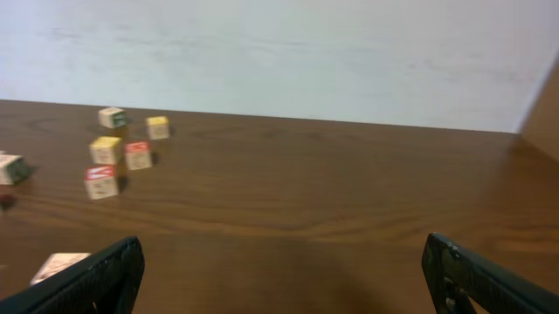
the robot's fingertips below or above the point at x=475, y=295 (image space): above
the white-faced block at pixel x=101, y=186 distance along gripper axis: 9.1 in
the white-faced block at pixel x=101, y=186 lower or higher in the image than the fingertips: higher
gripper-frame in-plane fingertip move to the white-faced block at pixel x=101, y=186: 8.7 in left / 4.3 in down
